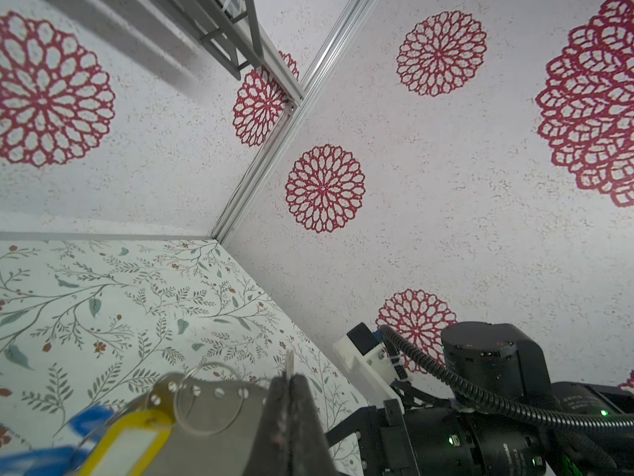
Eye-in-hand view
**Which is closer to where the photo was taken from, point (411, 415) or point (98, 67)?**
Point (411, 415).

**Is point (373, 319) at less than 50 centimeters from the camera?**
No.

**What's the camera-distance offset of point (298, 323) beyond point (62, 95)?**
40.3 centimeters.

